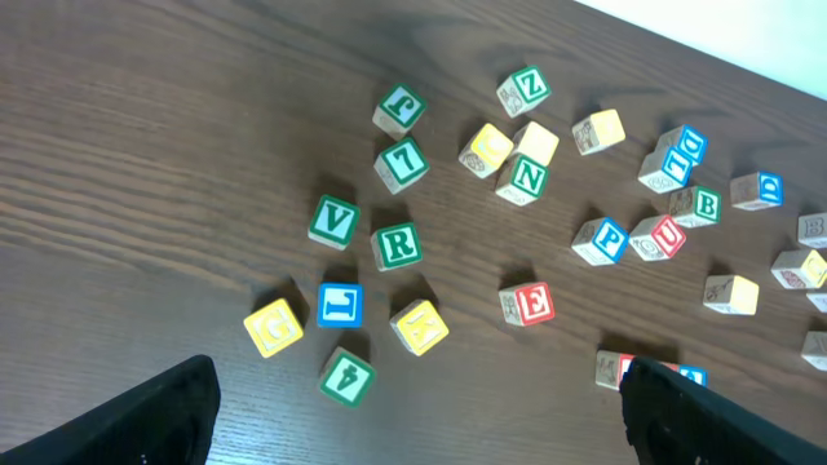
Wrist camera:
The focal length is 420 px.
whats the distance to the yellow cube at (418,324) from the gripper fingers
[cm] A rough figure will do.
22 cm
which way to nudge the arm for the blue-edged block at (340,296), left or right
Left
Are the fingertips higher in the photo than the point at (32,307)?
No
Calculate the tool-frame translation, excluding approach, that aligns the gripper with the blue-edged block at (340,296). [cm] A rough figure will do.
Left by 5 cm, down by 10 cm
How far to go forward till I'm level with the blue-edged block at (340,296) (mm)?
176 mm
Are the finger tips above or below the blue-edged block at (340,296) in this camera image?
Below
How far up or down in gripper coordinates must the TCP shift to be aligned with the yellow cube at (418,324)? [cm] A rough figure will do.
Down by 12 cm
